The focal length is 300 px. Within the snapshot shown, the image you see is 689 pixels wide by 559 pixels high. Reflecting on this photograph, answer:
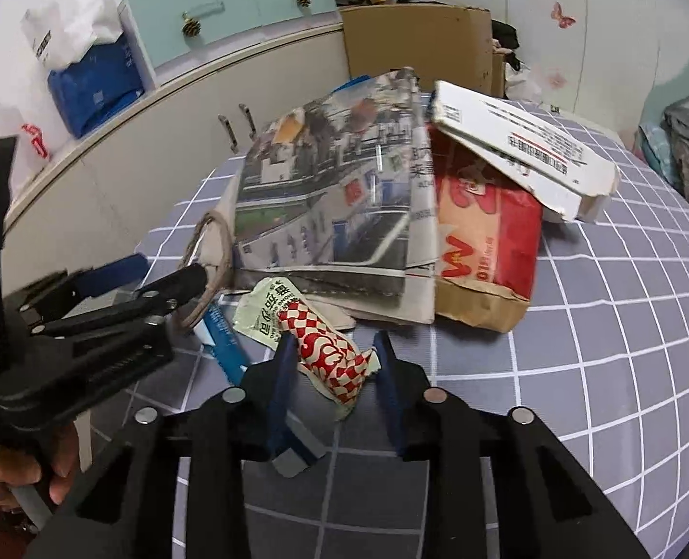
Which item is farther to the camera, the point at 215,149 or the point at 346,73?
the point at 346,73

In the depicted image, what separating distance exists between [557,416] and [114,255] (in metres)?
0.768

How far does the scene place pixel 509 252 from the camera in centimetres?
10.5

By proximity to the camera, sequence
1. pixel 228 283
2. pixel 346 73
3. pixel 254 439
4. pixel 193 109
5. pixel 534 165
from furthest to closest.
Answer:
pixel 346 73 → pixel 193 109 → pixel 228 283 → pixel 534 165 → pixel 254 439

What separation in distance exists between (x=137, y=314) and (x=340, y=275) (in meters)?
0.087

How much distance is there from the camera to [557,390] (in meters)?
0.102

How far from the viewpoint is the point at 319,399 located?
0.392ft

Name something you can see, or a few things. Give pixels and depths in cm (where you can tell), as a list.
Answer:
- red-checked wrapper (328, 354): 11.2 cm
- checked tabletop (597, 354)

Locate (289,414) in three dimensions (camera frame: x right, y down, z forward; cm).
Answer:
(-2.2, 5.6, 11.3)

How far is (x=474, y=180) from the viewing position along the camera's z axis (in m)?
0.112

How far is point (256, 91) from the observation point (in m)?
0.658

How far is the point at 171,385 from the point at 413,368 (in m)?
0.121

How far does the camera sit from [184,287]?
132 mm

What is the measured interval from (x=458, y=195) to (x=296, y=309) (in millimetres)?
84

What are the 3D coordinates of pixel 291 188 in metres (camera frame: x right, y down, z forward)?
(-0.026, -0.044, 0.137)

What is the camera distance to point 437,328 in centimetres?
13.2

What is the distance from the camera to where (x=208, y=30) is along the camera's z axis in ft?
1.688

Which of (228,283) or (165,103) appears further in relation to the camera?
(165,103)
